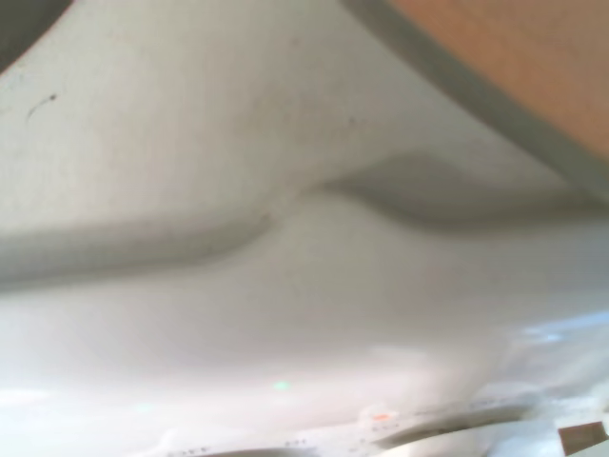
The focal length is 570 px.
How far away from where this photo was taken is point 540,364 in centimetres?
11.2

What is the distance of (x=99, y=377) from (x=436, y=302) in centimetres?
5.8

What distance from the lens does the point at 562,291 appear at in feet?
0.337

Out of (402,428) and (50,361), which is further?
(402,428)

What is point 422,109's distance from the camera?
11.3 cm

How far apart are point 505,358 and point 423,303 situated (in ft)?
0.070

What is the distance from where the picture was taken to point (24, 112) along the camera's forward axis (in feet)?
0.344

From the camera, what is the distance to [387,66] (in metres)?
0.112

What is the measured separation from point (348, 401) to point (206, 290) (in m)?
0.036

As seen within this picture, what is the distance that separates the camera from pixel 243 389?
0.099m

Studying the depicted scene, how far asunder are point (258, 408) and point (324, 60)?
6.7 cm

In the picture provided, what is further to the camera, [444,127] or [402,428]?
[402,428]

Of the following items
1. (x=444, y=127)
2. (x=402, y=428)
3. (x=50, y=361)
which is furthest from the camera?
(x=402, y=428)

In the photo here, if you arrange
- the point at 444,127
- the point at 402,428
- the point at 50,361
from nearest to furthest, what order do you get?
the point at 50,361 < the point at 444,127 < the point at 402,428

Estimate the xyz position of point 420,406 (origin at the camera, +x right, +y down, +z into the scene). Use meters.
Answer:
(0.023, 0.037, 0.122)

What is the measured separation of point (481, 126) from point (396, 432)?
7.9 centimetres

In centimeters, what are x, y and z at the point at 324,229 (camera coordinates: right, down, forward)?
(0.2, 0.0, 9.9)

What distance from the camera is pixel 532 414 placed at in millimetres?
148

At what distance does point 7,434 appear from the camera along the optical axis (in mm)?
97

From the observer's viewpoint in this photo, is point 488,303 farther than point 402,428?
No

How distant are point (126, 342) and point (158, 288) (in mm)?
10

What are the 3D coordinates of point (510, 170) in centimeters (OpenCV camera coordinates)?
(4.0, -1.2, 11.5)

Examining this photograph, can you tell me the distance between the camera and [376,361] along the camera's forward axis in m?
0.100
